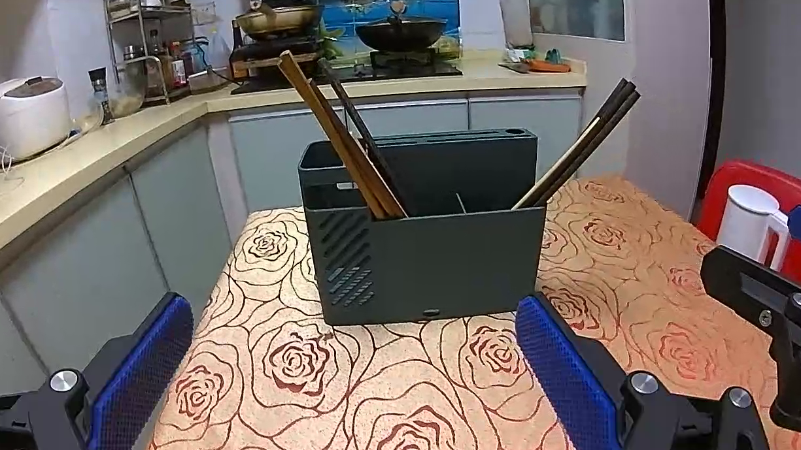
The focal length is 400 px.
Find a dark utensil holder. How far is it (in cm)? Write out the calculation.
Pixel: (462, 255)
Opposite edges: (308, 235), (544, 219)
Size in the image = sqrt((544 - 308)**2 + (235 - 219)**2) = 237 px
Physical size ~ 20.6 cm
Distance from the camera = focal length * physical size / size in the image = 400 * 20.6 / 237 = 34.8 cm
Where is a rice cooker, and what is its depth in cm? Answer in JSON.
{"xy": [23, 113], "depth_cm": 75.1}
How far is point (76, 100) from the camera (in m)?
1.043
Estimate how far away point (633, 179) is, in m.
0.905
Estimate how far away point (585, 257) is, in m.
0.423
